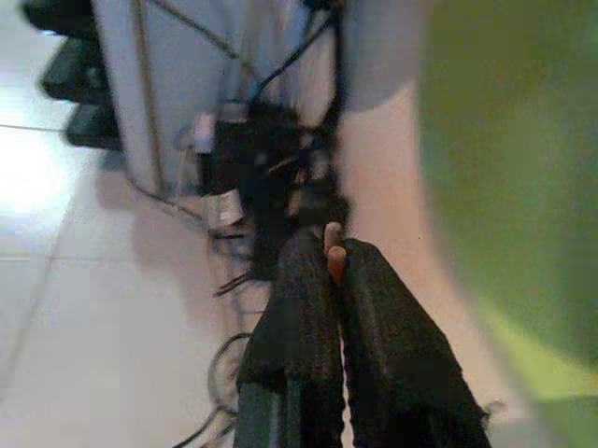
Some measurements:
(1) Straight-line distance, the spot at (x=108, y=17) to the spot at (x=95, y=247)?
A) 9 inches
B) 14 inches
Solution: B
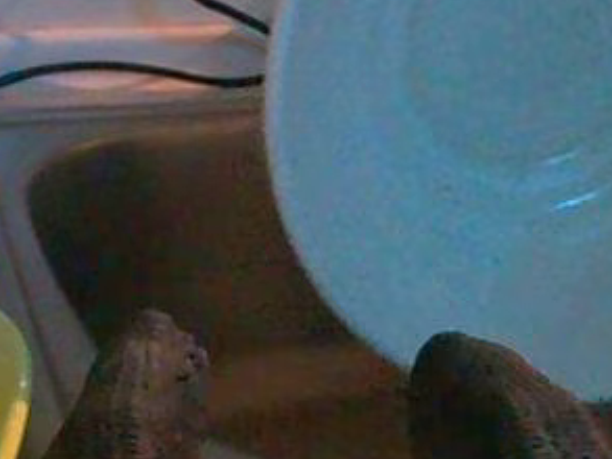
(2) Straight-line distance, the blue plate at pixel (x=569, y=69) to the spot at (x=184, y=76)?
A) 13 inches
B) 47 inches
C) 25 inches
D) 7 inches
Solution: A
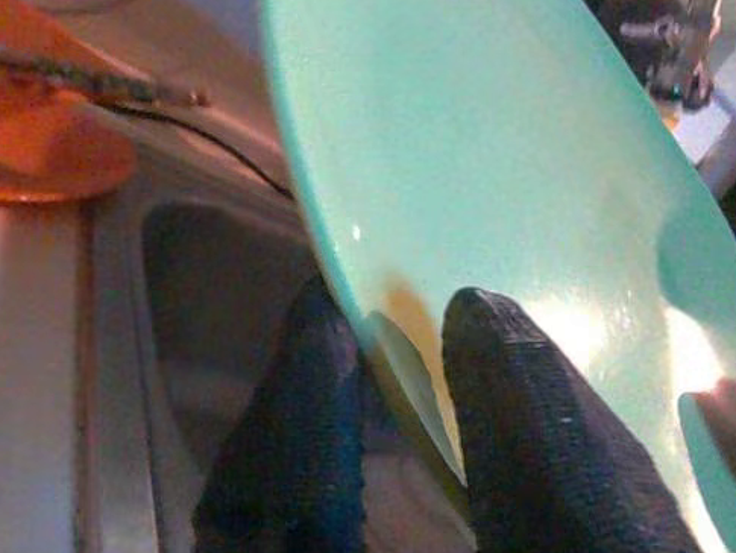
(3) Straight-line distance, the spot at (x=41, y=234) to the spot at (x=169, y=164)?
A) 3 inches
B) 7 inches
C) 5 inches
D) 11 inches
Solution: B
